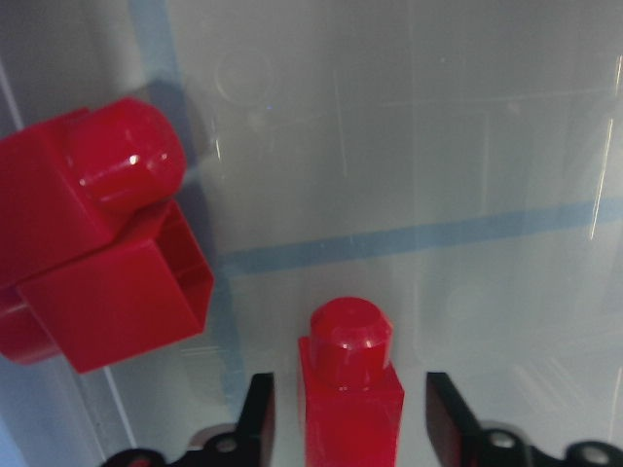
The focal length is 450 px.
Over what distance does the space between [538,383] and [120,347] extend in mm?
173

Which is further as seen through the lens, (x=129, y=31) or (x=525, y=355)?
(x=525, y=355)

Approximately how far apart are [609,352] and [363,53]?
0.167 metres

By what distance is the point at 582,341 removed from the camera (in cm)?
19.2

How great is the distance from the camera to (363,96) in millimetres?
140

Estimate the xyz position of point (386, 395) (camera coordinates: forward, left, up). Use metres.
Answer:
(0.138, -0.022, -0.049)

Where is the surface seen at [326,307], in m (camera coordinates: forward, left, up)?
(0.149, -0.004, -0.024)

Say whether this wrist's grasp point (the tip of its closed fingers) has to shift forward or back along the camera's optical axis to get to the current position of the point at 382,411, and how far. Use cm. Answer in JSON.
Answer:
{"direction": "back", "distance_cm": 2.1}

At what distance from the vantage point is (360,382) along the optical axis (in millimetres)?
139

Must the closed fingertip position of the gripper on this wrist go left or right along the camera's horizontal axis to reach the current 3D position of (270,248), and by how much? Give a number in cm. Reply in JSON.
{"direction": "left", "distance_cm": 2.8}

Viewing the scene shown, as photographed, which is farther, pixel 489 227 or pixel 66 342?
pixel 489 227

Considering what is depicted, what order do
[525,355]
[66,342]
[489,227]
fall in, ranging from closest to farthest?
[66,342] → [489,227] → [525,355]

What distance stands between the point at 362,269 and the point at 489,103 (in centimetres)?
7.0

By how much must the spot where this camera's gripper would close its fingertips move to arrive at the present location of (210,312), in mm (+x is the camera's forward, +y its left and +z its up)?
(2, 50, 30)

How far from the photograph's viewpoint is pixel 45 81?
0.127 m

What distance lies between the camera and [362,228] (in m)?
0.158

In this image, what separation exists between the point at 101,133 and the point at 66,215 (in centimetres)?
2.1

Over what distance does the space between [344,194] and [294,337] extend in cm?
5.9

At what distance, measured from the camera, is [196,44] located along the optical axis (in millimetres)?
128

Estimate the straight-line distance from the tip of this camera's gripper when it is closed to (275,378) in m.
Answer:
0.033

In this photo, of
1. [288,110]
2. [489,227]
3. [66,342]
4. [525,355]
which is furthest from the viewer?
[525,355]

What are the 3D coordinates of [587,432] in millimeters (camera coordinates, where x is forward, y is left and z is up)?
(215, -131, -94)

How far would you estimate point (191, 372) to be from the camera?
0.171 m

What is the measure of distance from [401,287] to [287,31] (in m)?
0.096

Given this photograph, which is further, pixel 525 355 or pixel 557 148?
pixel 525 355

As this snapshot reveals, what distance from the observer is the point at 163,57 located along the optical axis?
0.421 feet

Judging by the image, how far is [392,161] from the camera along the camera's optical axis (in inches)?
5.88
